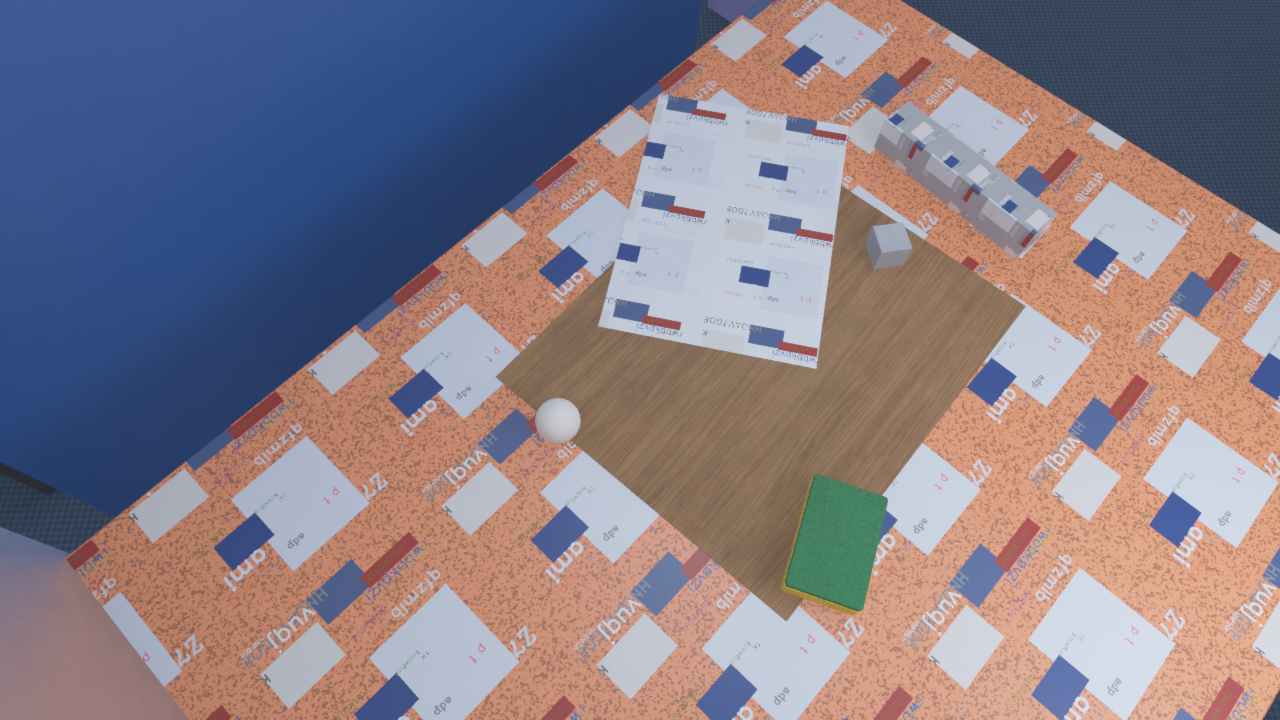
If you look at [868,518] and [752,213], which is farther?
[752,213]

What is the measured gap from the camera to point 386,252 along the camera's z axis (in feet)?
3.60

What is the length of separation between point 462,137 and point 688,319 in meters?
0.43

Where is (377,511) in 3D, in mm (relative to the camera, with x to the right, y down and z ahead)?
(-227, 131, 735)

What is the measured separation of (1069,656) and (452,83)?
33.41 inches

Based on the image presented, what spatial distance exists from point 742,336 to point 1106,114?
1736 mm

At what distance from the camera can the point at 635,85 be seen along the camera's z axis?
1.30 m

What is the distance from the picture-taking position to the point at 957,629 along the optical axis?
69.9 centimetres

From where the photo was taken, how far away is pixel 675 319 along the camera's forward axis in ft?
2.68

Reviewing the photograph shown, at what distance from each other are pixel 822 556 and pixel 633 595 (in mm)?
159

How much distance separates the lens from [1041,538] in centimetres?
73.2

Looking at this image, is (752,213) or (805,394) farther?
(752,213)

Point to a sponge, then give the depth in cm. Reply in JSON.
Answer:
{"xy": [835, 545], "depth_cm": 70.0}

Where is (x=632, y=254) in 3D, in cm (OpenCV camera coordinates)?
(-0.7, -10.5, 84.9)

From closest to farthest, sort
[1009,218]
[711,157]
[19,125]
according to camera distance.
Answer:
[19,125] < [1009,218] < [711,157]

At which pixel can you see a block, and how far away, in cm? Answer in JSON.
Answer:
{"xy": [888, 245], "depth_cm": 82.1}

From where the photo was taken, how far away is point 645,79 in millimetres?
1309

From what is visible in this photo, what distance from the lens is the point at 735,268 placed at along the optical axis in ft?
2.77

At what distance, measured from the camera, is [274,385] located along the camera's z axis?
43.36 inches
